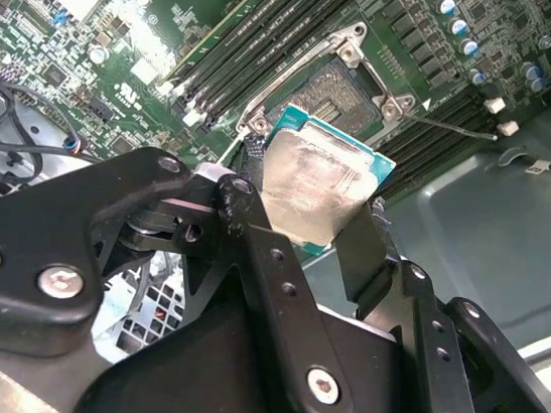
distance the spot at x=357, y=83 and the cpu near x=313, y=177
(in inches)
5.2 in
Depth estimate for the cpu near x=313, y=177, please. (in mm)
143 mm
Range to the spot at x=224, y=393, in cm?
6.1 cm
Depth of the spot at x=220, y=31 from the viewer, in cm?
23.4 cm
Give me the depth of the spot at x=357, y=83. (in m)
0.250 m
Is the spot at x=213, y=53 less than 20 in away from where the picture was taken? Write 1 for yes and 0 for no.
1
